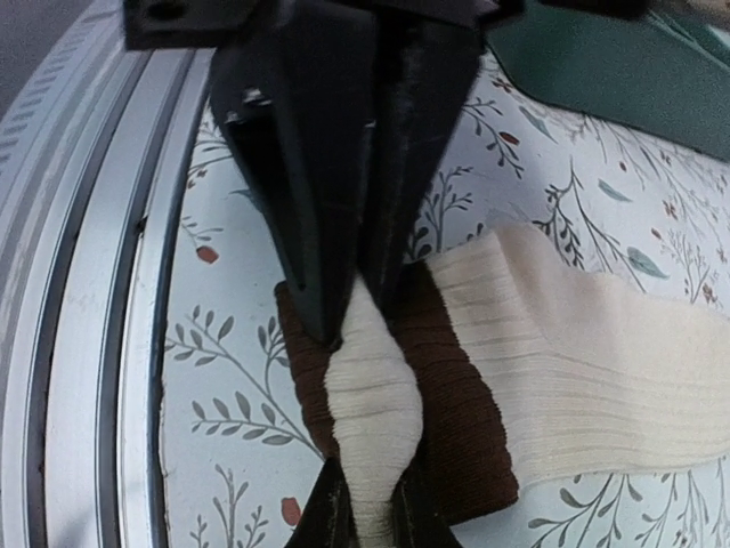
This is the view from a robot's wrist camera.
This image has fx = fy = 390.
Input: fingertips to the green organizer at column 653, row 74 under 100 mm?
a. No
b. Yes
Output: a
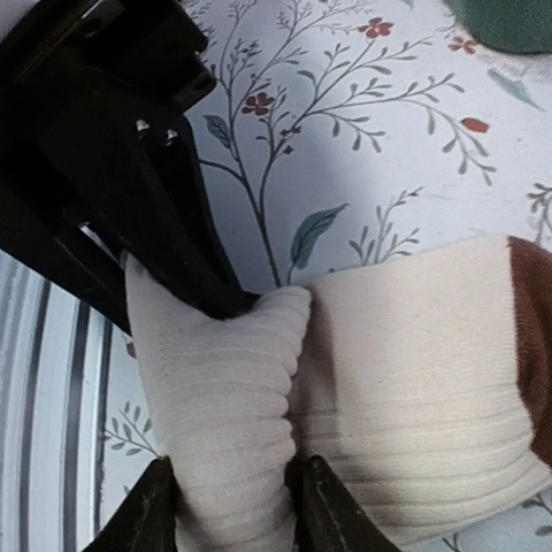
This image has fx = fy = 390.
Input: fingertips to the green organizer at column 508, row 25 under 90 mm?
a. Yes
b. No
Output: b
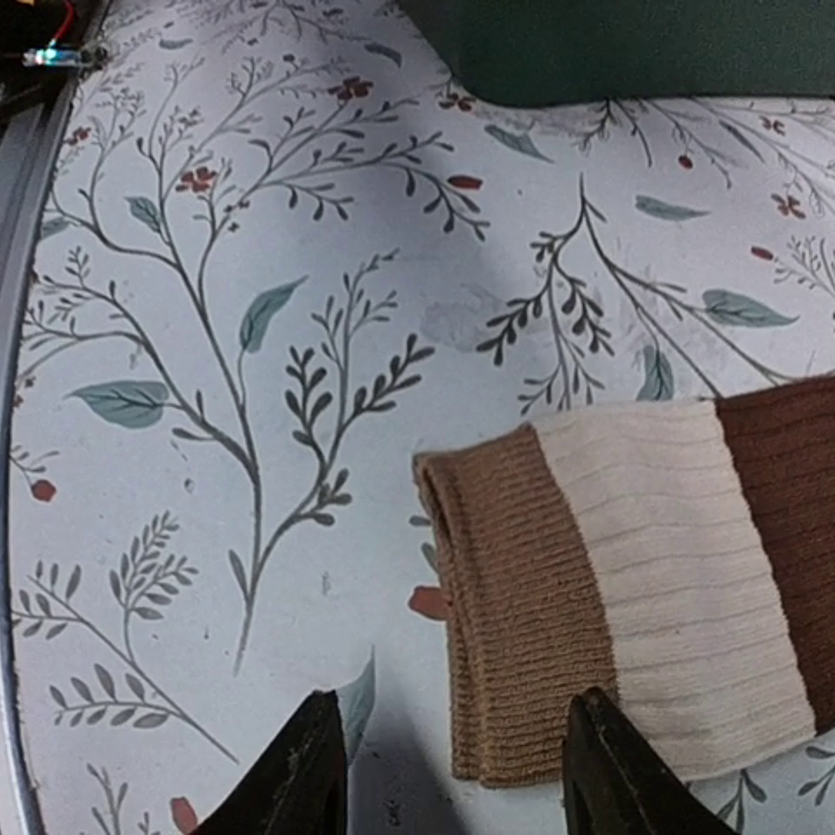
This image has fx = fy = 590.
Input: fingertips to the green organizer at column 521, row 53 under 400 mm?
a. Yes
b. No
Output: a
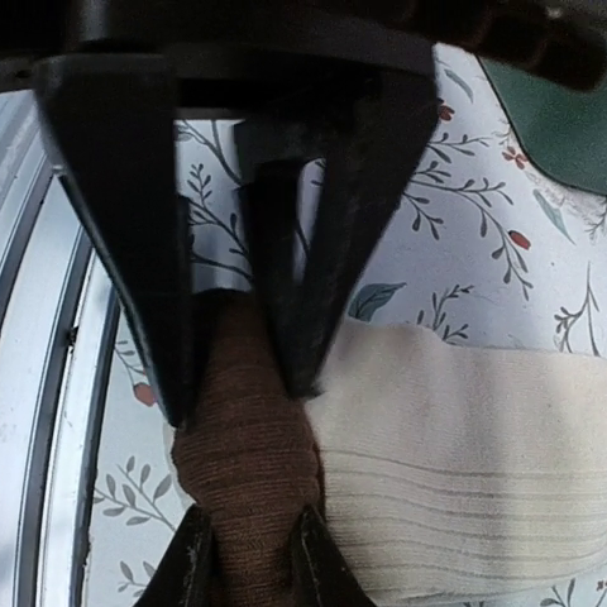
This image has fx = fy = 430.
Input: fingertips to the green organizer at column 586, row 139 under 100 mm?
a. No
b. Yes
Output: a
